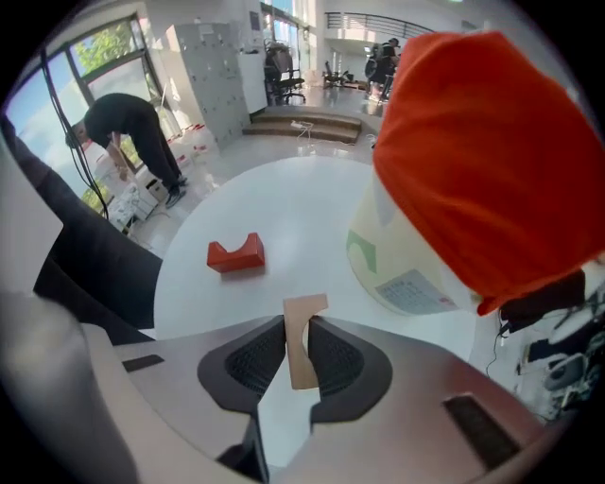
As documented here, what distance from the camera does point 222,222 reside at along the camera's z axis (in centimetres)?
19.7

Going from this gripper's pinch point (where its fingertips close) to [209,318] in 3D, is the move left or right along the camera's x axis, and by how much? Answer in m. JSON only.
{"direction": "left", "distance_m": 0.098}

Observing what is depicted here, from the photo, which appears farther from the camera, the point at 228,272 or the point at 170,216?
the point at 170,216

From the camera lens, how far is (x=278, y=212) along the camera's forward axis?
0.653ft

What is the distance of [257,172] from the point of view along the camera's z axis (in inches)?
9.68

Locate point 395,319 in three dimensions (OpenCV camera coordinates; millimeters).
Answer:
(102, 79, 126)

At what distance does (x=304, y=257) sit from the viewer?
0.548ft

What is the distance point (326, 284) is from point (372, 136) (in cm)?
242.5

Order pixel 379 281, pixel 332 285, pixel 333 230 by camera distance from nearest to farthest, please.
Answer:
pixel 379 281 < pixel 332 285 < pixel 333 230

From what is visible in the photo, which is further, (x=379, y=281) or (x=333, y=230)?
(x=333, y=230)

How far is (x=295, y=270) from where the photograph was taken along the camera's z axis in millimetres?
160

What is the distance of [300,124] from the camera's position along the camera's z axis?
5.485 ft

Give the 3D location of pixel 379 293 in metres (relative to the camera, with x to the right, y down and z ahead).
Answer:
(0.078, 0.048, 0.126)

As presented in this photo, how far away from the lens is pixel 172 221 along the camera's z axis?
3.656 feet

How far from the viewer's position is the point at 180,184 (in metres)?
1.260

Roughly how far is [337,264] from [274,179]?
177 mm

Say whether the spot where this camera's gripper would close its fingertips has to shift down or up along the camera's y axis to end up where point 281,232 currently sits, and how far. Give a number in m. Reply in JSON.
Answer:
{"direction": "up", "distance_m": 0.070}

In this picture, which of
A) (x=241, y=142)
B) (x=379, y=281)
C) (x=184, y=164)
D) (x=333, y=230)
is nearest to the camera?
(x=379, y=281)

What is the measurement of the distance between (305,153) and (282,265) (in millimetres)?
1690

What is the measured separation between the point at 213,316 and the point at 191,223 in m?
0.155

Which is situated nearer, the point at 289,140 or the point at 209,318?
the point at 209,318

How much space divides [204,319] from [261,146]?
205.6 cm

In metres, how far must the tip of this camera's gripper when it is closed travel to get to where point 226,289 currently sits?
0.093

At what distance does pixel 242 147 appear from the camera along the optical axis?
165.5cm

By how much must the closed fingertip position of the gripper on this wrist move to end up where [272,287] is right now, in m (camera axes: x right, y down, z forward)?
(-0.024, -0.005, 0.047)

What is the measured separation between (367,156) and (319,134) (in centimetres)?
68.8

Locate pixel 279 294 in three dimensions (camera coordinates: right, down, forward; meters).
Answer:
(-0.023, 0.054, 0.150)
